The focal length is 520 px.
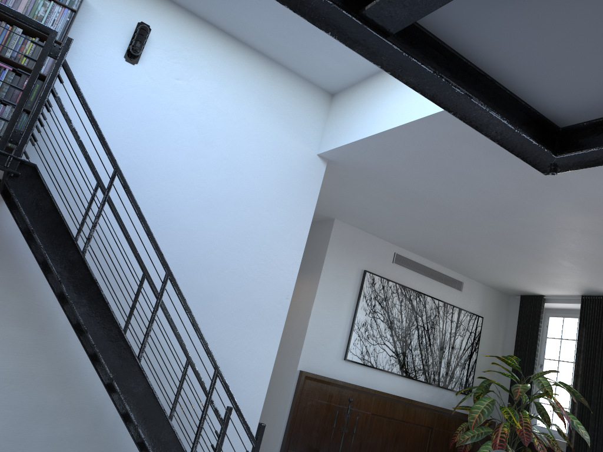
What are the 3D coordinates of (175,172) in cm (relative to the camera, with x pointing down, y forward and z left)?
(-28, 449, 109)

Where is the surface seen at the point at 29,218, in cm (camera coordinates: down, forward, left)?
(8, 310, 162)

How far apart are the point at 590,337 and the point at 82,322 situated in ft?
23.3

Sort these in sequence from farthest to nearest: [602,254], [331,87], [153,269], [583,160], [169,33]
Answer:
1. [602,254]
2. [331,87]
3. [169,33]
4. [153,269]
5. [583,160]

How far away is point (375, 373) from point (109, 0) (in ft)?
18.9

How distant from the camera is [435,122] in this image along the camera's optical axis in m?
4.06

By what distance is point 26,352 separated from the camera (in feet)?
12.3

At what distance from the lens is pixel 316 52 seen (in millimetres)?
4818

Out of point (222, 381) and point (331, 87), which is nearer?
point (222, 381)

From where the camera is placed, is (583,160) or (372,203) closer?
(583,160)

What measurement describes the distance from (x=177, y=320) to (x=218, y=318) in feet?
1.21

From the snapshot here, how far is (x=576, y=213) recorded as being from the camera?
5.02 metres

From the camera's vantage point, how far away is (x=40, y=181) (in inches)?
124

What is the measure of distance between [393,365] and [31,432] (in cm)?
507

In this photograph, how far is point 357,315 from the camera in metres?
7.30

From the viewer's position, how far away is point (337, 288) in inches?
284

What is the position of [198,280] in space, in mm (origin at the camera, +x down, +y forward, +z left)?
(649, 4493, 885)

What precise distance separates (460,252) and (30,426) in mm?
5596

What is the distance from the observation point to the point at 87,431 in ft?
12.8

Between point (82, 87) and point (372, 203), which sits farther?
point (372, 203)

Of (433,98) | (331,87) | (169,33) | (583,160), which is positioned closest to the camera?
(433,98)

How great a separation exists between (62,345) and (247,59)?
296 centimetres

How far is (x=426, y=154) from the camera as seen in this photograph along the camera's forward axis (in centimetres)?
465
